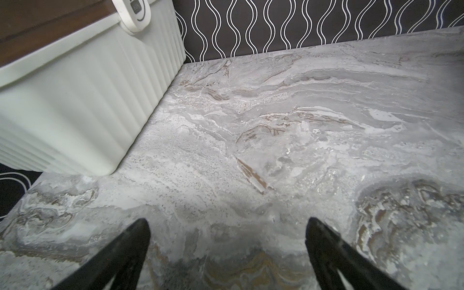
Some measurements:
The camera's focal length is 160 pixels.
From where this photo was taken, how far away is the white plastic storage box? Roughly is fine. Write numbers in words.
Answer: One hundred fifty-two millimetres.
